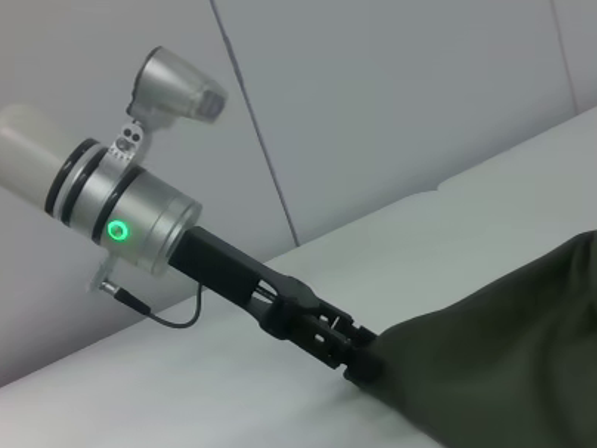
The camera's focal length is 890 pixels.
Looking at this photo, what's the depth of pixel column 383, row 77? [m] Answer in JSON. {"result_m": 0.955}
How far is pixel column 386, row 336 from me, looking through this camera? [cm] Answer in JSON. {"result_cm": 62.3}
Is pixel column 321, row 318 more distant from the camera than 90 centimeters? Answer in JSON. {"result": false}
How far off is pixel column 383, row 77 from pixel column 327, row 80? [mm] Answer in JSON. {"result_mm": 66}
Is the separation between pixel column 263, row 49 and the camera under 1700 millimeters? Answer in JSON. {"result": true}
